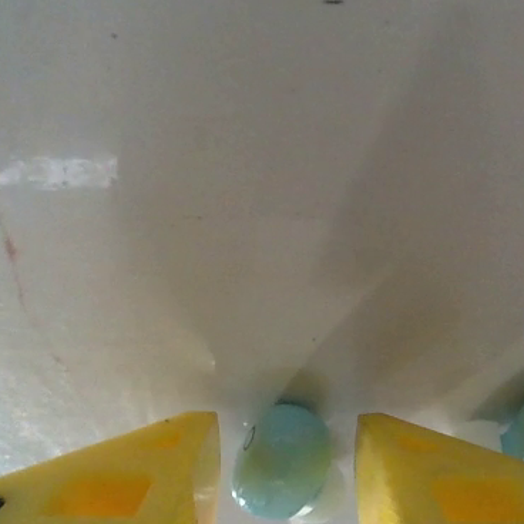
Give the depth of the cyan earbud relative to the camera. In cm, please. 9.0 cm
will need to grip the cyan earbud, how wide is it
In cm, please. 1.5 cm
